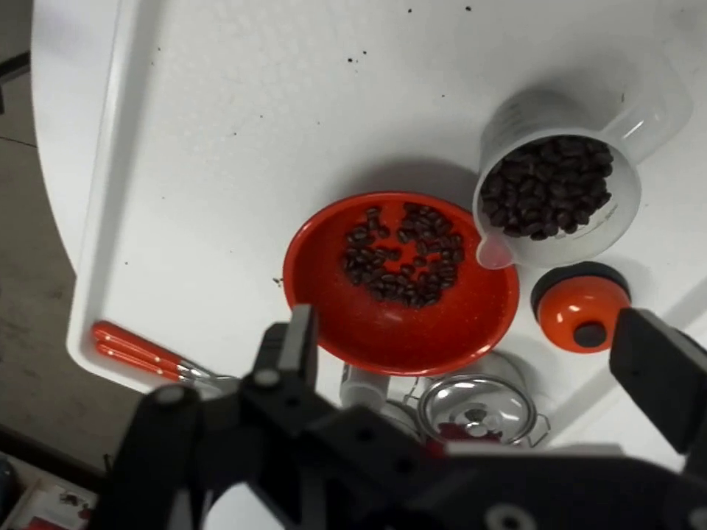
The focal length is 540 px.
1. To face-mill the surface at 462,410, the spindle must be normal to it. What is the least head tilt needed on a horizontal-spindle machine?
86°
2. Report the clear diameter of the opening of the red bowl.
5.7 in
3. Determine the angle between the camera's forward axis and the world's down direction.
36°
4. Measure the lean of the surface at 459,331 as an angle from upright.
19°
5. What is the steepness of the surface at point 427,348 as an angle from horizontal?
78°
